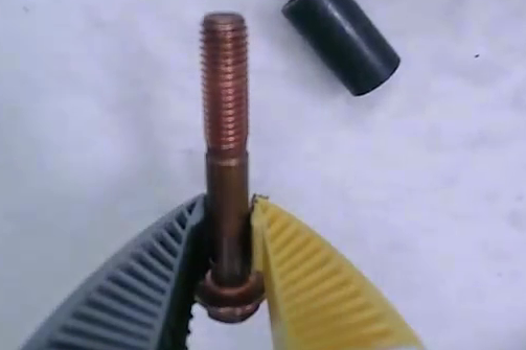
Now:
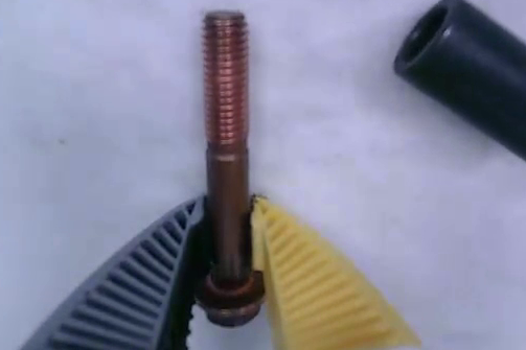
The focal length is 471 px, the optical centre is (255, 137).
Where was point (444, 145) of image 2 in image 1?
[307, 78]
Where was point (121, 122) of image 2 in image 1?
[79, 4]
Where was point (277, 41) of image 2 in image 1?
out of view
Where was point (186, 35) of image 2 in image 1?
out of view
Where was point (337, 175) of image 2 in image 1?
hidden
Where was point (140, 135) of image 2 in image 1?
[91, 17]
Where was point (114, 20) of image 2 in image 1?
out of view
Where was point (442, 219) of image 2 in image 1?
[297, 134]
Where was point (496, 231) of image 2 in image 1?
[330, 150]
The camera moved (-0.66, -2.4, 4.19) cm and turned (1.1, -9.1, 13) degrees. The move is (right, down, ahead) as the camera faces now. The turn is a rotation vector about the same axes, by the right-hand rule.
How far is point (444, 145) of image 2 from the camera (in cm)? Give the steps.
Same point in image 1: (307, 78)
Lens distortion: small
Without the rotation = (307, 78) rotated by (-1.1, 9.1, -13) degrees = (370, 67)
Parallax in y = 67 - 145 = -78 px
Pixels from centre = 67 - 137 = -70 px
Depth = (focal length * move down - pixels from centre * move ahead) / parallax = (471 * (-2.4) - (-70) * 4.19) / (-78) = (-1130.4 - (-293.3)) / (-78) = -837.1 / (-78) = 10.7 cm
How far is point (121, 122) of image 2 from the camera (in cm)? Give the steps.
Same point in image 1: (79, 4)
Lens distortion: small
Without the rotation = (79, 4) rotated by (-1.1, 9.1, -13) degrees = (138, 52)
Parallax in y = 52 - 122 = -70 px
Pixels from centre = 52 - 137 = -85 px
Depth = (focal length * move down - pixels from centre * move ahead) / parallax = (471 * (-2.4) - (-85) * 4.19) / (-70) = (-1130.4 - (-356.15)) / (-70) = -774.25 / (-70) = 11.1 cm
